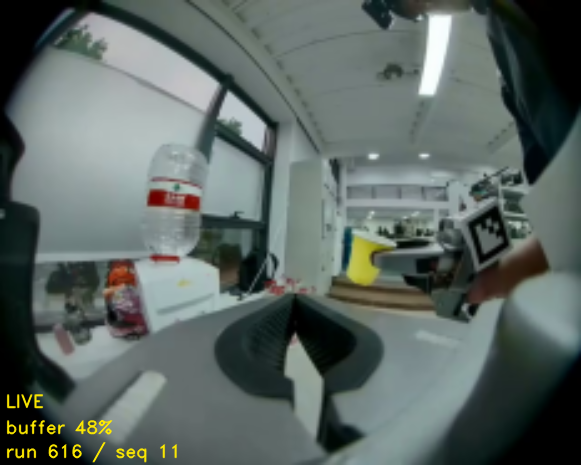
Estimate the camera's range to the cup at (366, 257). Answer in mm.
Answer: That's 190 millimeters.
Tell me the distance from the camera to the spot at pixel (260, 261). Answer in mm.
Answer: That's 1172 millimeters.
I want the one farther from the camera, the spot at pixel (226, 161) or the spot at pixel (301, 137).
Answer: The spot at pixel (301, 137).
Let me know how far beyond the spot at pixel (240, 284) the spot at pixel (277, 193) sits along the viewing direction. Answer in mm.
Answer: Around 344 millimeters deeper.
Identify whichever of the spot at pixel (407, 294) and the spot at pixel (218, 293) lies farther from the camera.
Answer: That would be the spot at pixel (407, 294).
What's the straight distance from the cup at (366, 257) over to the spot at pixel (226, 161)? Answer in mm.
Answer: That's roughly 1333 millimeters.
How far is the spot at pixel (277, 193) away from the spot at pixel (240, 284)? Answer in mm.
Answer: They're about 1059 millimeters apart.
